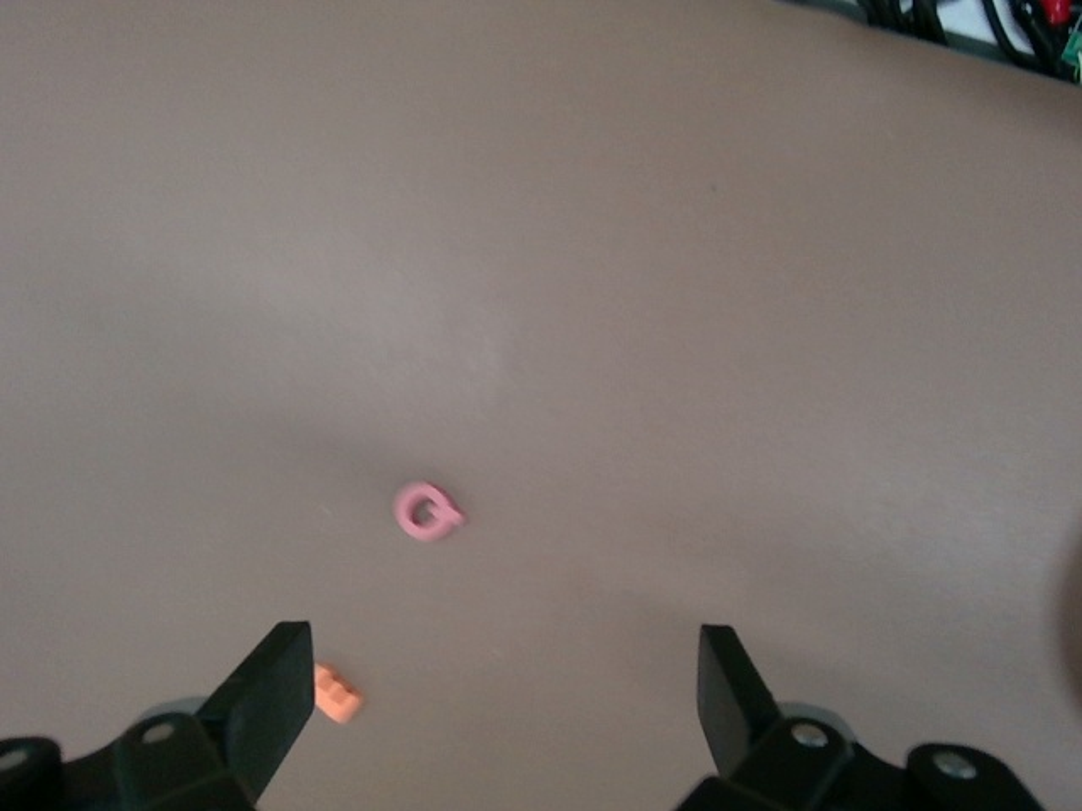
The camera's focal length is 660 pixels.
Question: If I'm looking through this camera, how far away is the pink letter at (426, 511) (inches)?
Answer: 15.7 inches.

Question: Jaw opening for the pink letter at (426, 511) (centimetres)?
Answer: 3.9 centimetres.

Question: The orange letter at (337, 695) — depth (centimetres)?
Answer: 39.6 centimetres.

